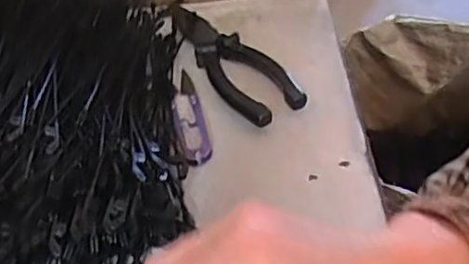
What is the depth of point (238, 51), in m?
0.464
